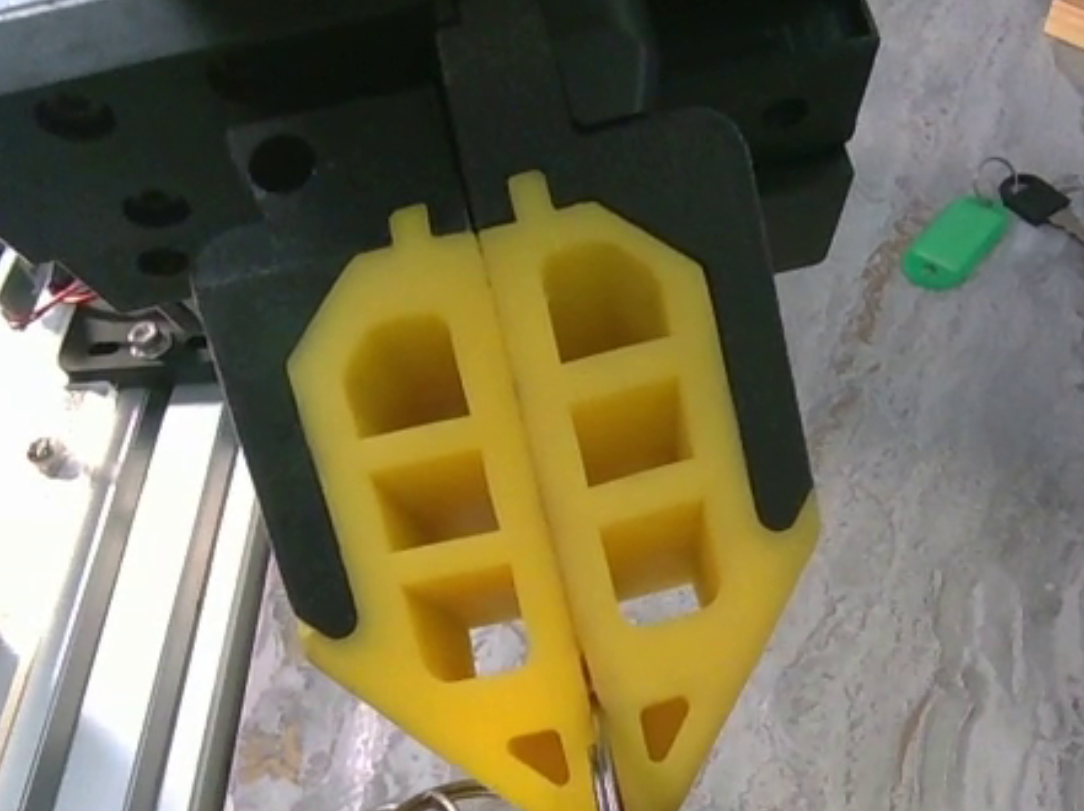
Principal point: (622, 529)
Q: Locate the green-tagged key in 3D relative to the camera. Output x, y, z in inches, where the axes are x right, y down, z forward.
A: (4.7, -4.1, 13.0)
